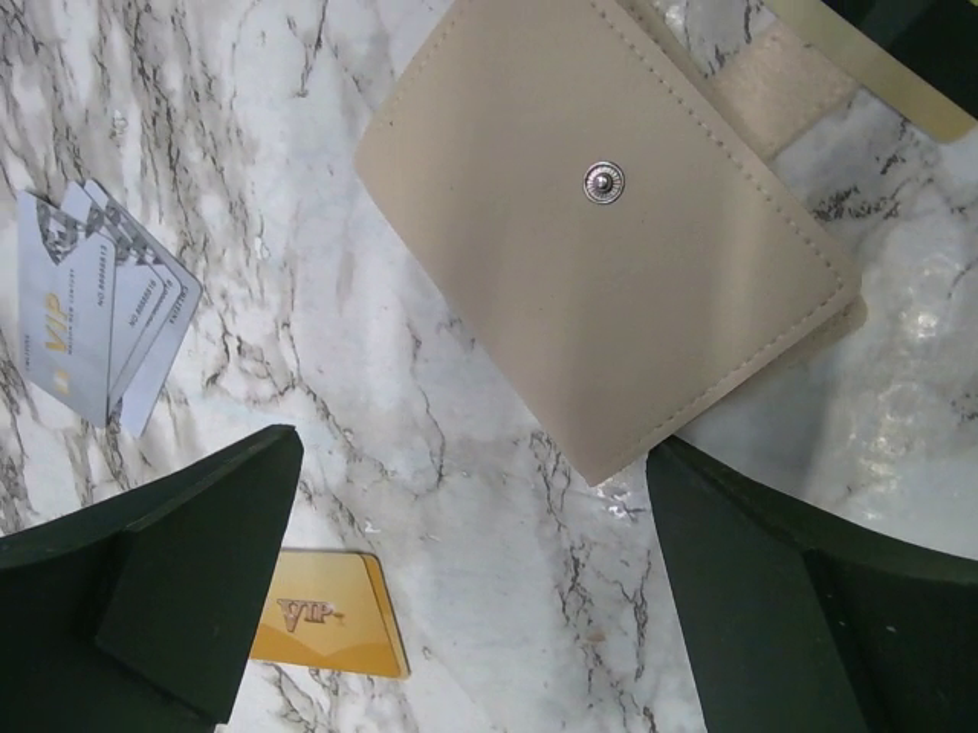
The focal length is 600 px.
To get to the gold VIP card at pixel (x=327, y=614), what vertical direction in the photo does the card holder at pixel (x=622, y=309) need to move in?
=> down
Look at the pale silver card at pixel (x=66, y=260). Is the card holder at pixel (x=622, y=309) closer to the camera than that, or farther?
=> closer
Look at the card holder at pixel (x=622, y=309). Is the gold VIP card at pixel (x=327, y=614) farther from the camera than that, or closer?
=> farther
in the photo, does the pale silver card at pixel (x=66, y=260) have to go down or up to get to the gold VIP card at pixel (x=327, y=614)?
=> down
